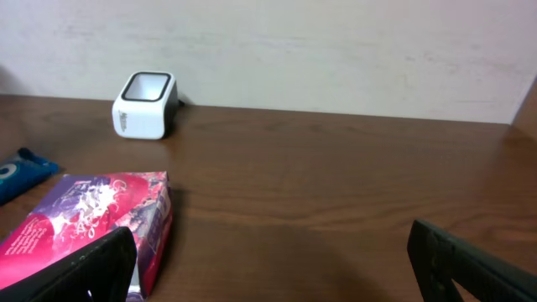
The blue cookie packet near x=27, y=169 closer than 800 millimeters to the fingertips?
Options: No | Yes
Yes
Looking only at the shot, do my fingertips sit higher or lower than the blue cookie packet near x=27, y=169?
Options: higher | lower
lower
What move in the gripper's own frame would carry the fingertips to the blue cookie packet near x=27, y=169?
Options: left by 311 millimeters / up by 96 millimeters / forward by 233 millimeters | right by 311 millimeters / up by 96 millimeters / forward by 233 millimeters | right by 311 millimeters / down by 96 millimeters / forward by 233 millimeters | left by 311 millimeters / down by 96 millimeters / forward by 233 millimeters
left by 311 millimeters / down by 96 millimeters / forward by 233 millimeters
